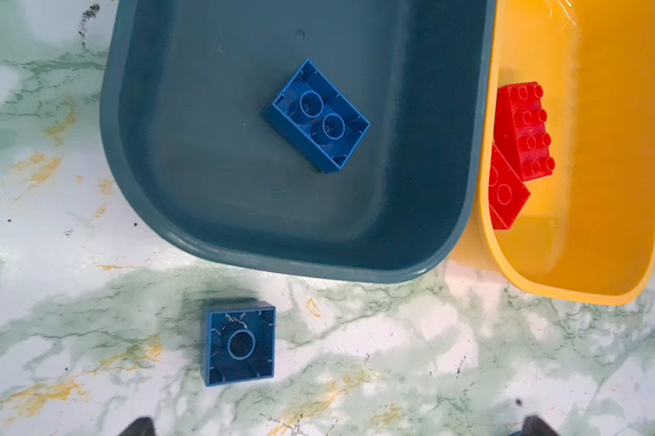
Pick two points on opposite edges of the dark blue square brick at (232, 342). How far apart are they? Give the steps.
True span ≈ 3.4 cm
Edges: (204, 343), (275, 342)
Span in the image = √((275 − 204)² + (343 − 342)²) = 71 px
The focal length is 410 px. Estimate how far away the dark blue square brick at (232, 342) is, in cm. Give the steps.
Depth = focal length × true span ÷ span in the image = 410 × 3.4 ÷ 71 = 19.6 cm
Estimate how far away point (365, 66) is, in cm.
25.2
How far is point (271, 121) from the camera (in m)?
0.216
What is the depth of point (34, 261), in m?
0.178
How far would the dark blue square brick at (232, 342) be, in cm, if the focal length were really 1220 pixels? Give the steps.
Depth = focal length × true span ÷ span in the image = 1220 × 3.4 ÷ 71 = 58.4 cm
